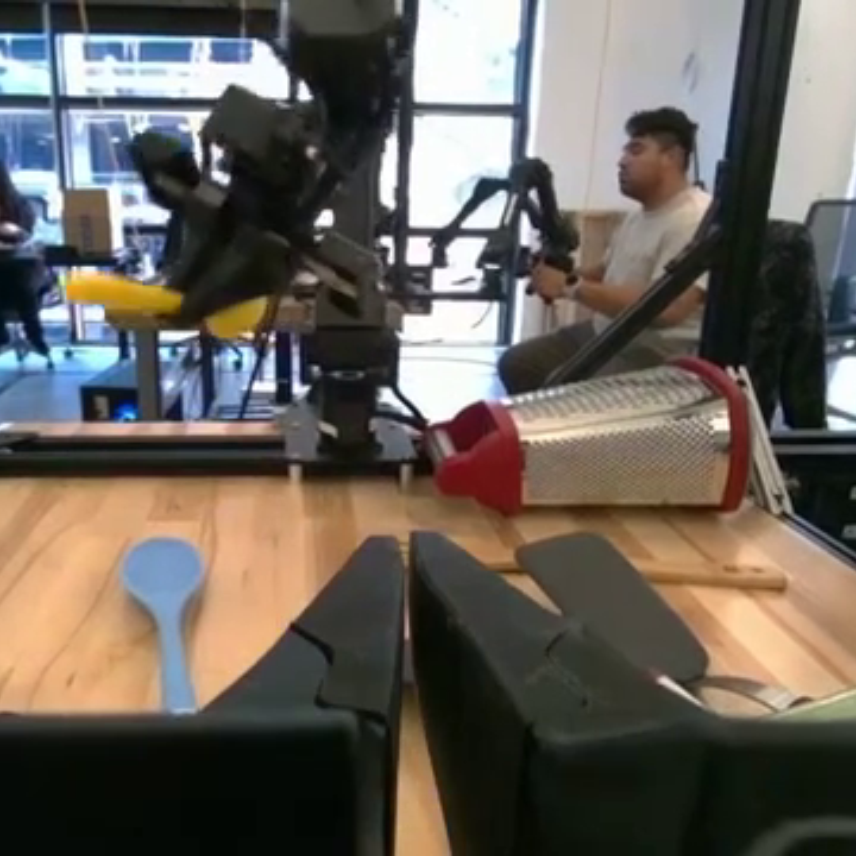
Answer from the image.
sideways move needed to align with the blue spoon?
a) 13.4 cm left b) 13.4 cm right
a)
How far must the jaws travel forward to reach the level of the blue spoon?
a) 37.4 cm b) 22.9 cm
a)
